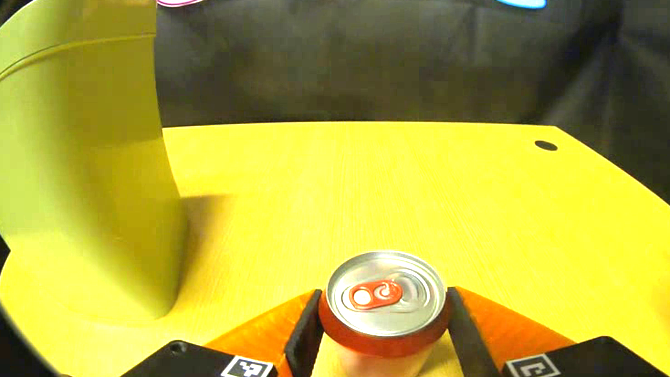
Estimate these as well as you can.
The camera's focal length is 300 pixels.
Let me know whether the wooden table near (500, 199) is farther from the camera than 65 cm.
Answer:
no
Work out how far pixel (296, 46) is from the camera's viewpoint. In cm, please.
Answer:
53.4 cm
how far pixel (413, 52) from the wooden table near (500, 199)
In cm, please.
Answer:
39.4 cm
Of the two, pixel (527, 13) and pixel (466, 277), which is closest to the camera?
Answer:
pixel (466, 277)
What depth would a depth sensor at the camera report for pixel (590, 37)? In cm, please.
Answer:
39.8 cm
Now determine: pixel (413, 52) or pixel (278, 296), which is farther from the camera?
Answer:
pixel (413, 52)
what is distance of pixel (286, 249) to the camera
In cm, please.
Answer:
28.5 cm
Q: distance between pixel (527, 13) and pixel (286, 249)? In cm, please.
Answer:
69.2 cm
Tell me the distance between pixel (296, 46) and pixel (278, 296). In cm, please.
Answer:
52.8 cm
